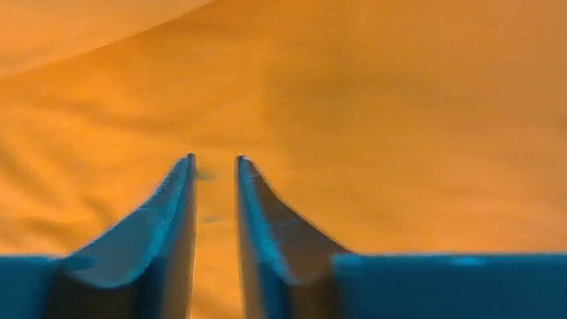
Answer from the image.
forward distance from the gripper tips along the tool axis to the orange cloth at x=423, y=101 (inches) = 1.4
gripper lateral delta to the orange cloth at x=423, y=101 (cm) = right by 7.9
